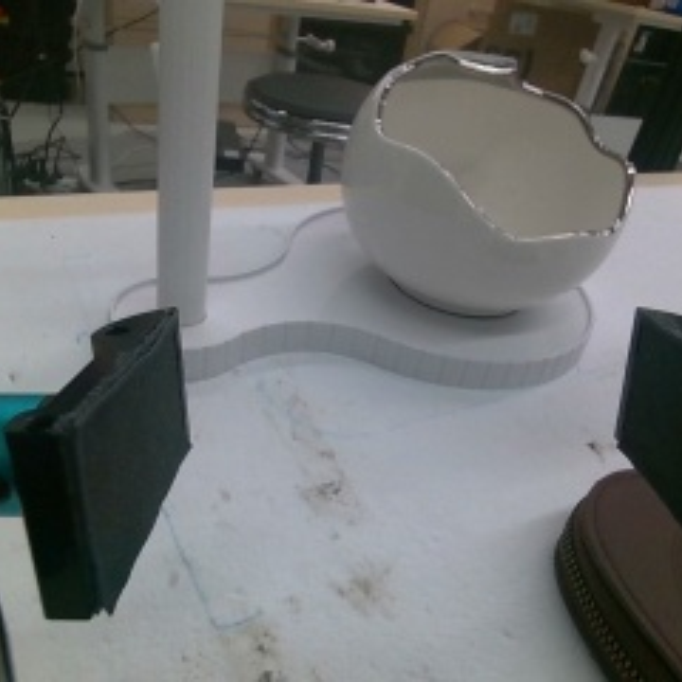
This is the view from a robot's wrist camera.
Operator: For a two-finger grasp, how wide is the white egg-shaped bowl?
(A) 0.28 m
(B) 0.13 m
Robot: (B)
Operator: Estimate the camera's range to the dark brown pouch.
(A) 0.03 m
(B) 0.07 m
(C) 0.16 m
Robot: (C)
